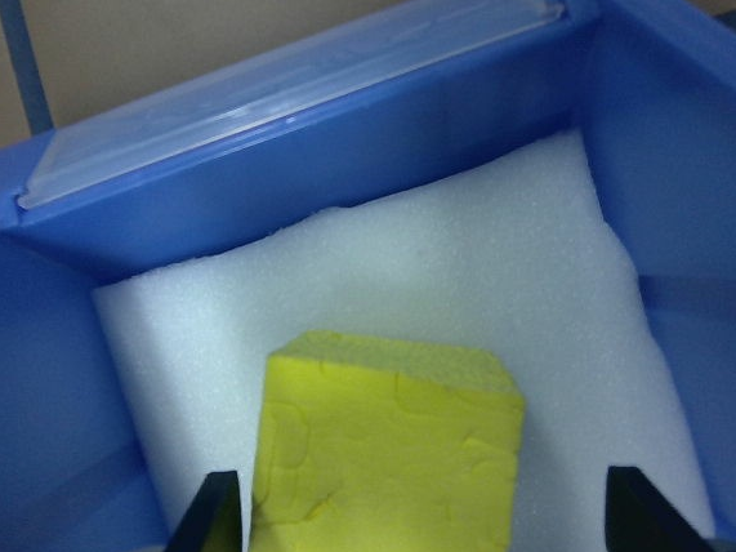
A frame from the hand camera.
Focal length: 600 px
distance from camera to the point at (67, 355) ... 18.0 centimeters.
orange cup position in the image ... Orange cup not visible.
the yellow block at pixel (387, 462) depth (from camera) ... 13.4 centimeters.
